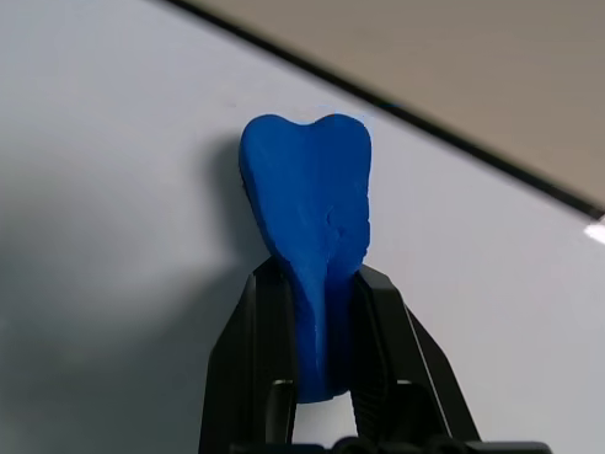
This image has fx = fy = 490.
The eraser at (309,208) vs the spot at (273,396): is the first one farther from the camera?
Yes
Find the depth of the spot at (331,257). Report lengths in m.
0.121 meters
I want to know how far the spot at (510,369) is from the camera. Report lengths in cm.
16.0 centimeters
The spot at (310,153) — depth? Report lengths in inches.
5.1 inches
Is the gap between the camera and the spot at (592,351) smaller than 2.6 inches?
No
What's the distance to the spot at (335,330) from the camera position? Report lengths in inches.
4.6 inches
